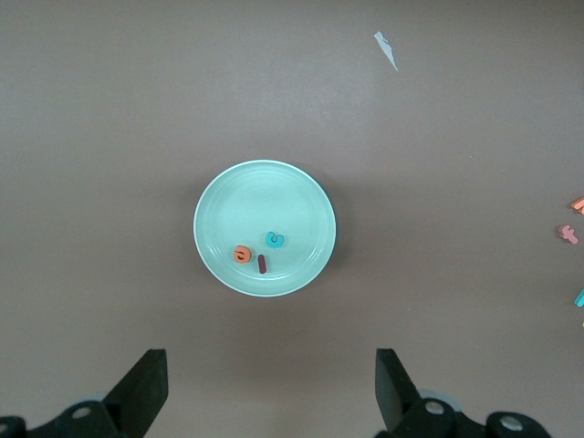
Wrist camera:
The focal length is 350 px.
- Tell the distance of the fingers tips to the green plate seen at (x=260, y=196). Use centimeters. Answer in a sentence.
- It's 35.1 cm.
